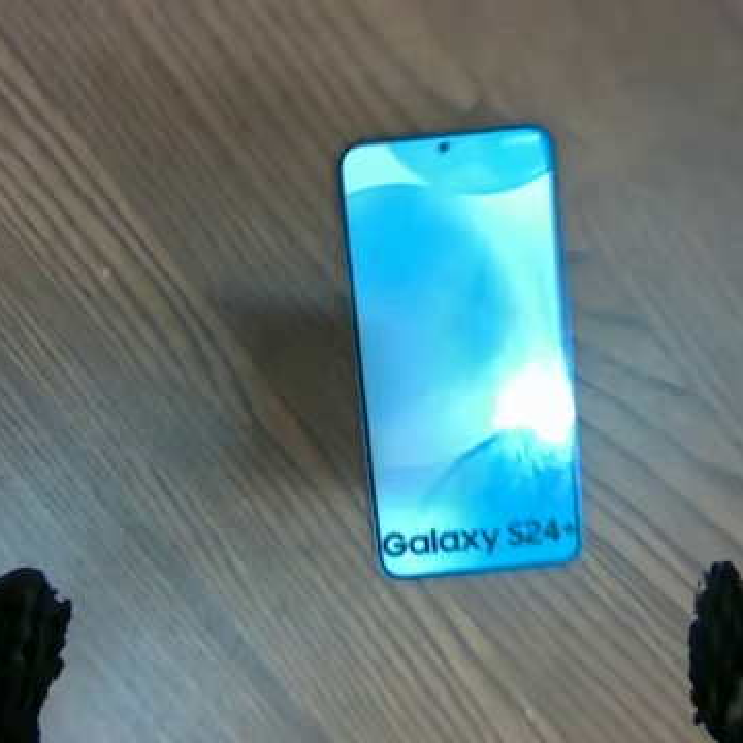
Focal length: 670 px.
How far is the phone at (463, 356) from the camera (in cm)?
23.9
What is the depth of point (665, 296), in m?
0.245
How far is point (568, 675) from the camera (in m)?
0.260
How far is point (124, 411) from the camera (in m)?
0.250
